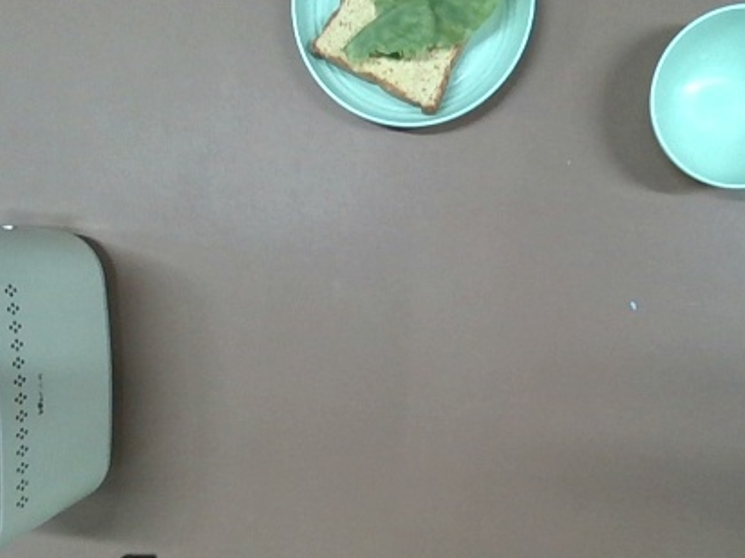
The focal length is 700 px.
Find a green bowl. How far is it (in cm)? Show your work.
Position in the image: (744, 91)
Edges: (743, 4), (743, 186)
Size in pixels = 186 - 4 = 182 px
True size ~ 13.6 cm
Distance = focal length * true size / size in pixels = 700 * 13.6 / 182 = 52.3 cm
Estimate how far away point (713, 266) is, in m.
0.59
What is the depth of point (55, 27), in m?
0.63
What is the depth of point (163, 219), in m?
0.64
